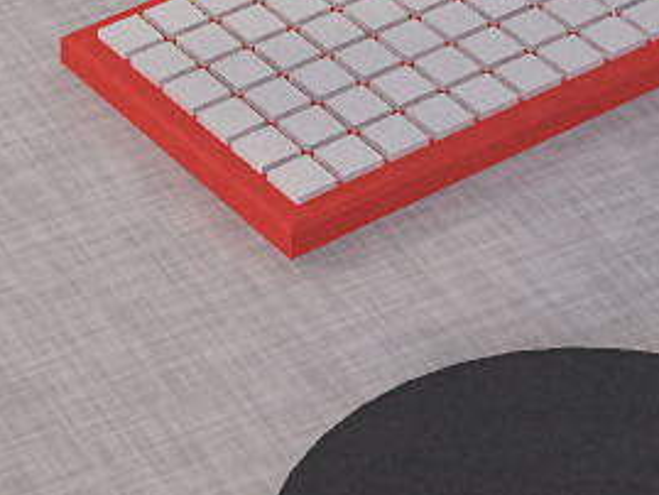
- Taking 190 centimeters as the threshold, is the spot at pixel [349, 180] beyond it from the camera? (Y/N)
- N
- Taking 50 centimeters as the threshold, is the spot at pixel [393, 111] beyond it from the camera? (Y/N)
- Y
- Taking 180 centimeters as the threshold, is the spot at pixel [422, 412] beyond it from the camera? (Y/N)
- N
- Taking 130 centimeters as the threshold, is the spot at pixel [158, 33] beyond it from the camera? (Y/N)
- N
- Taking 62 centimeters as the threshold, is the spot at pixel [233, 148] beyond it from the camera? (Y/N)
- Y
